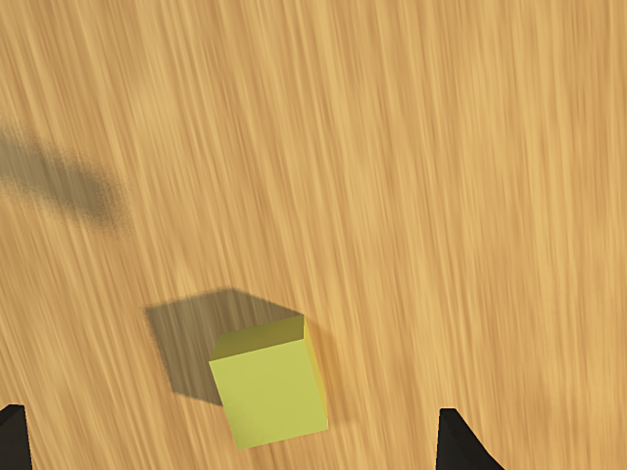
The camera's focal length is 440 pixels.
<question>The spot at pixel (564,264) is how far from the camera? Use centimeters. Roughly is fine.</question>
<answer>approximately 20 cm</answer>
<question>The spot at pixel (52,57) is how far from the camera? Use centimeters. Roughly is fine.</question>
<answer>approximately 18 cm</answer>
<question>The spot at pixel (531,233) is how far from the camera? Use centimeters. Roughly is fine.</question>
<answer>approximately 20 cm</answer>
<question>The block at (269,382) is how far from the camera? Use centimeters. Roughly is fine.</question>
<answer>approximately 18 cm</answer>
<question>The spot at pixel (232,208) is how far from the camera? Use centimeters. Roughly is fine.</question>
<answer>approximately 20 cm</answer>
